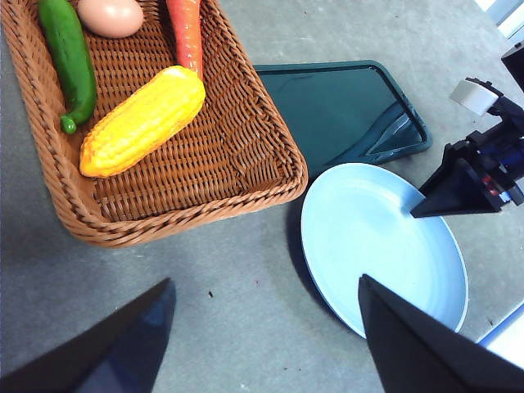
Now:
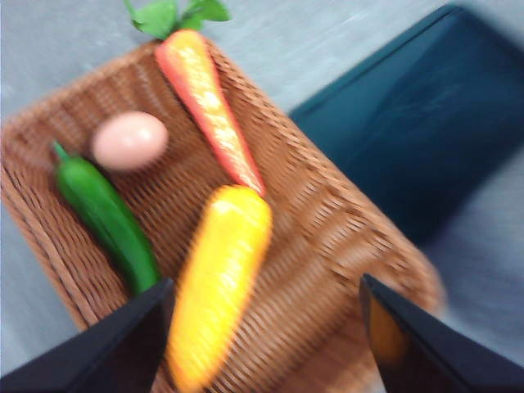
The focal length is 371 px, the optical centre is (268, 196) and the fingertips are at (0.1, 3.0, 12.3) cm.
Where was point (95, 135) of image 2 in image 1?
out of view
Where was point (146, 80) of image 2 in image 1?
out of view
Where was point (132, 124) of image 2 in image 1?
out of view
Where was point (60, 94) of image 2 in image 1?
out of view
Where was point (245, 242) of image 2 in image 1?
[182, 92]
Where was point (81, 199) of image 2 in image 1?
[54, 20]
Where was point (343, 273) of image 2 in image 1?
[240, 169]
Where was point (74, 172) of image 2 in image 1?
[56, 1]
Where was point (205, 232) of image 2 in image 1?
[150, 80]
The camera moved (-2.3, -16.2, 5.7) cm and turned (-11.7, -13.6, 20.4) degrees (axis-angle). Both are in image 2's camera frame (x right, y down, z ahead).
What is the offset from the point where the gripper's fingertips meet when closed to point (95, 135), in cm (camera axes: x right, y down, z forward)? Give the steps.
Match in image 1: out of view, so can't triangulate
Estimated depth ≈ 31.1 cm
Right of the camera = (x - centre x) * depth / focal length = (95 - 268) * 31.1 / 371 = -14.5 cm
Down from the camera = (y - centre y) * depth / focal length = (135 - 196) * 31.1 / 371 = -5.1 cm
Offset = (right, down, depth) - fingertips = (-14.5, -5.1, 31.1) - (0.1, 3.0, 12.3) = (-14.6, -8.1, 18.8) cm
Between the fingers? no
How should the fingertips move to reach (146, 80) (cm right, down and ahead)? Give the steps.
Match in image 1: out of view, so can't triangulate
Estimated depth ≈ 32.3 cm
Right of the camera = (x - centre x) * depth / focal length = (146 - 268) * 32.3 / 371 = -10.6 cm
Down from the camera = (y - centre y) * depth / focal length = (80 - 196) * 32.3 / 371 = -10.1 cm
Offset = (right, down, depth) - fingertips = (-10.6, -10.1, 32.3) - (0.1, 3.0, 12.3) = (-10.7, -13.1, 20.0) cm
Between the fingers? no
